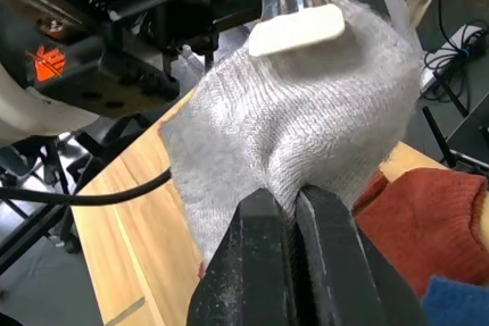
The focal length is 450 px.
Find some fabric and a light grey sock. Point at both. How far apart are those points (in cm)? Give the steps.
Fabric: at (421, 218), depth ~ 31.6 cm
Light grey sock: at (284, 122), depth ~ 9.8 cm
Offset across the image ~ 12.8 cm
Depth offset = 31.6 - 9.8 = 21.8 cm
Straight-line distance = sqrt(offset across the image**2 + depth offset**2) = sqrt(12.8**2 + 21.8**2) = 25.3 cm
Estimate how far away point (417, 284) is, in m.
0.291
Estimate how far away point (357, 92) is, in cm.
9.9
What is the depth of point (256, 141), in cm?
9.9
